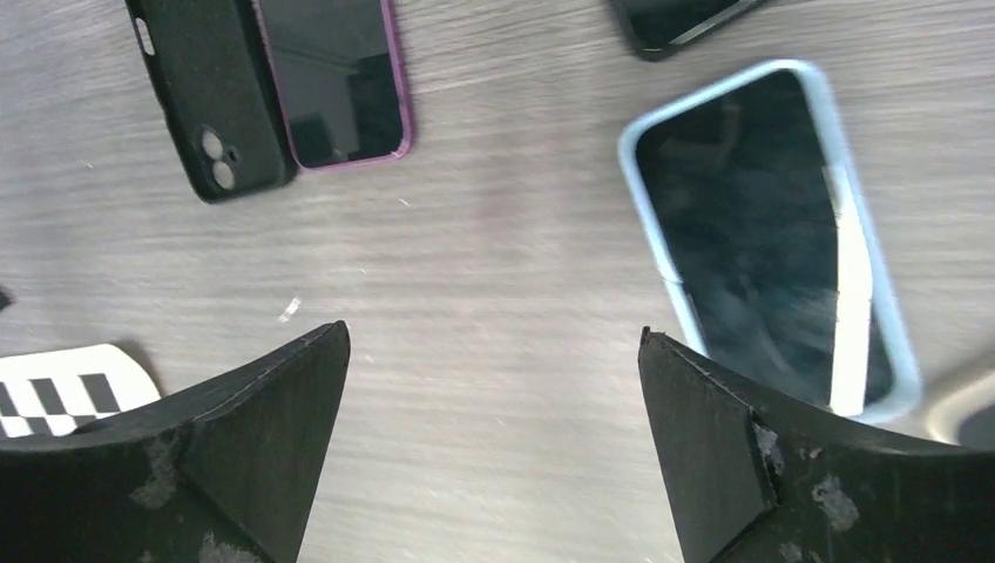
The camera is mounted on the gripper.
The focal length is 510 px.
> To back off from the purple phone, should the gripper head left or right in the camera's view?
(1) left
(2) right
(2)
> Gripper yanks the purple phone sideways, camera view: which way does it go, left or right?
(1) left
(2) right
(2)
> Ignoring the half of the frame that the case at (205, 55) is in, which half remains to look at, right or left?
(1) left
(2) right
(2)
